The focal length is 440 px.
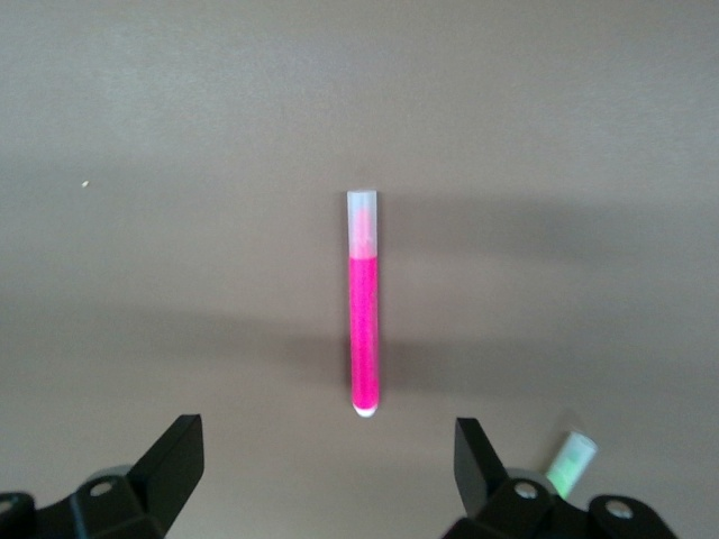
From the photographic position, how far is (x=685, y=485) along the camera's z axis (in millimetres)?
279

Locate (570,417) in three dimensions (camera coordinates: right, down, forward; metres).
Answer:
(0.129, 0.091, 0.268)

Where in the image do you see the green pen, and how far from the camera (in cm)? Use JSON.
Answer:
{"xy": [570, 456], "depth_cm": 26.9}

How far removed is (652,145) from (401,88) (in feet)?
0.441

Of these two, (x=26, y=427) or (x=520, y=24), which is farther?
(x=26, y=427)

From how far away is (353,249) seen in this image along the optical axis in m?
0.234

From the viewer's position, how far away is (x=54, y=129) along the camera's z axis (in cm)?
23.2

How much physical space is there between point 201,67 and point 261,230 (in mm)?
88

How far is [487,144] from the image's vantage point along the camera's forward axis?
0.746ft

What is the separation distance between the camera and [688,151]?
0.740 ft

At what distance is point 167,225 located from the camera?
0.798 feet

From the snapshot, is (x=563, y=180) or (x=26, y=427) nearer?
(x=563, y=180)

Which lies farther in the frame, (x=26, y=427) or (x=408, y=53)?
(x=26, y=427)

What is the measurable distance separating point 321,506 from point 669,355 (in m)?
0.239

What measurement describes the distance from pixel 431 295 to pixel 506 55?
0.131 meters

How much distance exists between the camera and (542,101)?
0.221 m

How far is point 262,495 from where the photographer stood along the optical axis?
29.0 cm

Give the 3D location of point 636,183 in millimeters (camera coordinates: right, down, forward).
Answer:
(147, -47, 231)
